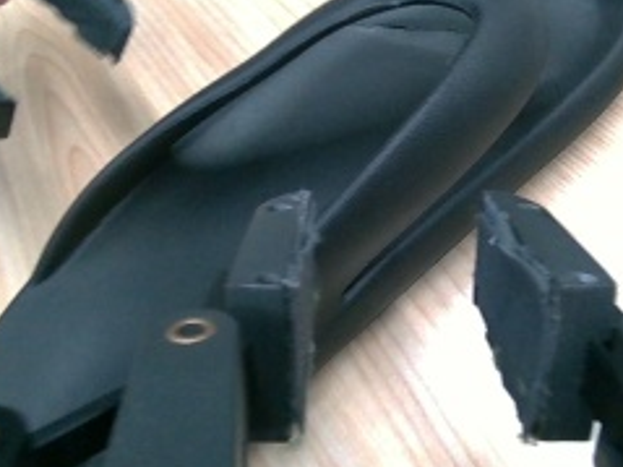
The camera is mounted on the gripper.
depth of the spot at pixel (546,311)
The spot at pixel (546,311) sits about 7.3 cm away.
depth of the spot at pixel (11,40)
The spot at pixel (11,40) sits about 32.7 cm away.
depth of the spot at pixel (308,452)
The spot at pixel (308,452) sits about 16.4 cm away.
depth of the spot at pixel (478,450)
The spot at pixel (478,450) sits about 15.1 cm away.
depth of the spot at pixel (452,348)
The spot at pixel (452,348) sits about 16.6 cm away.
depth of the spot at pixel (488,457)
The spot at pixel (488,457) sits about 14.9 cm away.
